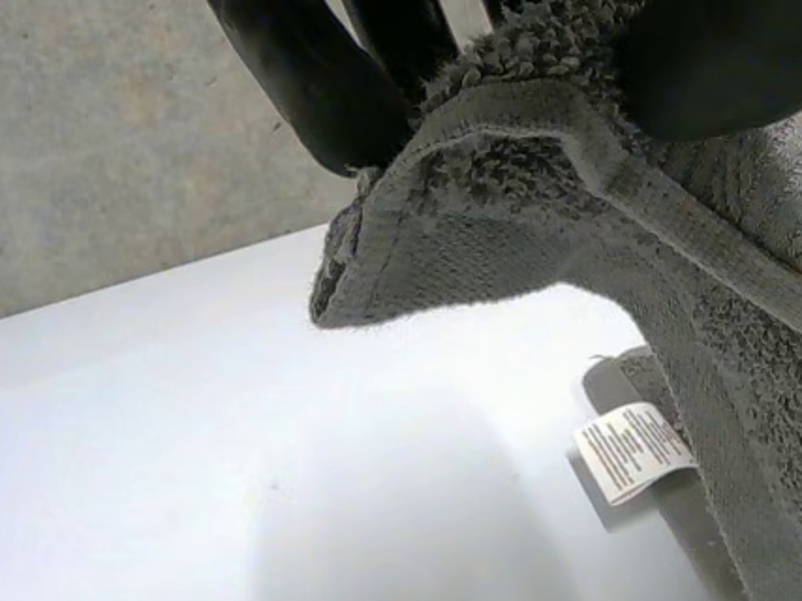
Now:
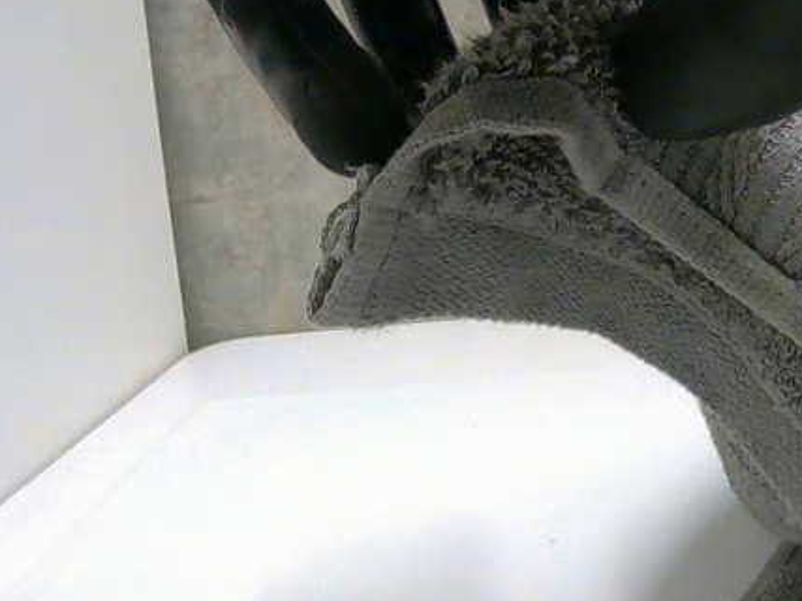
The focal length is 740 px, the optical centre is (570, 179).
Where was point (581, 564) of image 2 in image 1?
[304, 502]
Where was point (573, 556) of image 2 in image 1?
[297, 496]
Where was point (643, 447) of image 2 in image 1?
[378, 361]
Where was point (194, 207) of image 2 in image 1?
out of view
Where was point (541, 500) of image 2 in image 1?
[269, 444]
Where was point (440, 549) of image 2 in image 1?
[155, 528]
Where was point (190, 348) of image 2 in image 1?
out of view
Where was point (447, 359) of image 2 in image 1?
[181, 310]
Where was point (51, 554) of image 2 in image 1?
out of view
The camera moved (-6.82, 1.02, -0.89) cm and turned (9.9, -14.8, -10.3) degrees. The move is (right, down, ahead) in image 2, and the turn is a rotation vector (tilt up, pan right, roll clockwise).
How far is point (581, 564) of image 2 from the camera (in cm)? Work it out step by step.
Match in image 1: (304, 502)
Lens distortion: small
Without the rotation = (304, 502) rotated by (-9.9, 14.8, 10.3) degrees = (427, 600)
Disparity in x = 427 − 581 = -154 px
Pixels from centre = 427 − 570 = -143 px
Depth = (focal length × move right − pixels from centre × move ahead) / disparity = (740 × (-6.82) − (-143) × (-0.89)) / (-154) = (-5046.8 − 127.27) / (-154) = -5174.07 / (-154) = 33.6 cm
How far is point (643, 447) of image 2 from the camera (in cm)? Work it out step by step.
Match in image 1: (378, 361)
Lens distortion: small
Without the rotation = (378, 361) rotated by (-9.9, 14.8, 10.3) degrees = (526, 472)
Disparity in x = 526 − 643 = -117 px
Pixels from centre = 526 − 570 = -44 px
Depth = (focal length × move right − pixels from centre × move ahead) / disparity = (740 × (-6.82) − (-44) × (-0.89)) / (-117) = (-5046.8 − 39.16) / (-117) = -5085.96 / (-117) = 43.5 cm
